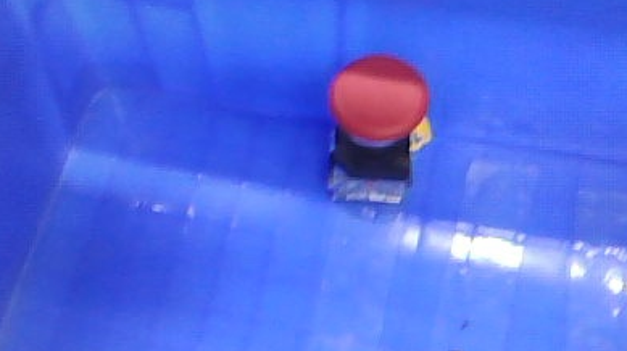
Do you know how wide the red button is?
A. 76 millimeters B. 36 millimeters C. 18 millimeters
Answer: B.
